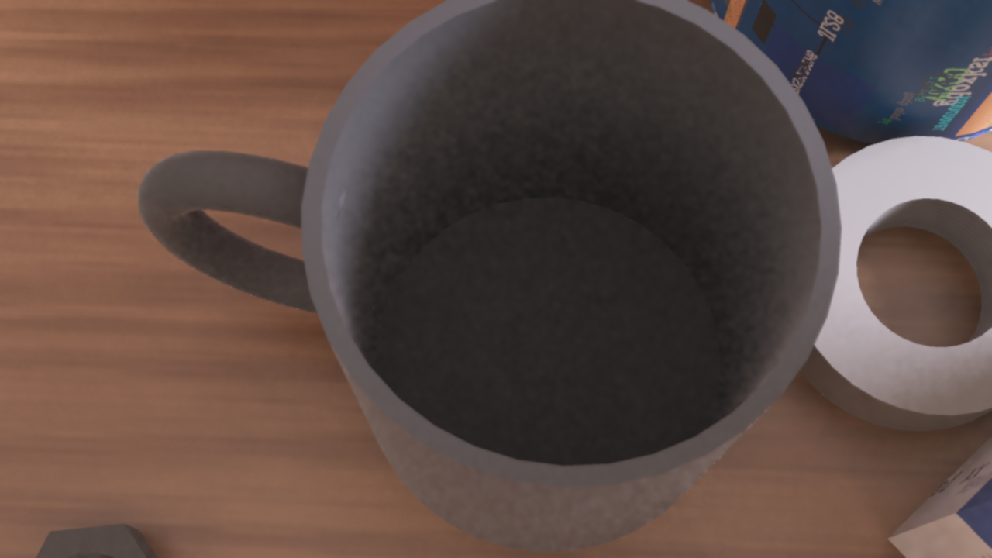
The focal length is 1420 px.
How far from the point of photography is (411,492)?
29.8 cm

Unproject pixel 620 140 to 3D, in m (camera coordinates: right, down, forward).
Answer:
(0.024, -0.027, 0.273)

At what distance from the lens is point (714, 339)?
0.303 meters

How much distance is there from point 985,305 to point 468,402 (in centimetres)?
11.4

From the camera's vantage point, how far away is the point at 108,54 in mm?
326

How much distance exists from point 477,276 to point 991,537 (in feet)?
0.388

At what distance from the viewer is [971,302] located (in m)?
0.310

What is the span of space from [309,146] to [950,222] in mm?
142

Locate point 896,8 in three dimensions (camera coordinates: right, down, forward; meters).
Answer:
(0.073, -0.049, 0.258)

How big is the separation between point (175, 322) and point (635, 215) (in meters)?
0.103

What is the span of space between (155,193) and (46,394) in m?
0.090

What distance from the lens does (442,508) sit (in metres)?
0.275

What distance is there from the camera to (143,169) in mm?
318

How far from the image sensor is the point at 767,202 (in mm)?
239

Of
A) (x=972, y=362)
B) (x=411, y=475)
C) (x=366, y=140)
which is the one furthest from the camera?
(x=972, y=362)

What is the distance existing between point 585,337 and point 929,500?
0.258 ft

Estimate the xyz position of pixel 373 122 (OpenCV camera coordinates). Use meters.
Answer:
(-0.020, -0.025, 0.227)

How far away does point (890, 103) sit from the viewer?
0.293m

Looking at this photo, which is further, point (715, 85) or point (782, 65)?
point (782, 65)

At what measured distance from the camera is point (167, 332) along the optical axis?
12.11 inches

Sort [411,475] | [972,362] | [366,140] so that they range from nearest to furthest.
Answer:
[366,140]
[411,475]
[972,362]

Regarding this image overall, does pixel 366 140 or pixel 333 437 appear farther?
pixel 333 437

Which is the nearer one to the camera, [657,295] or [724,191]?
[724,191]
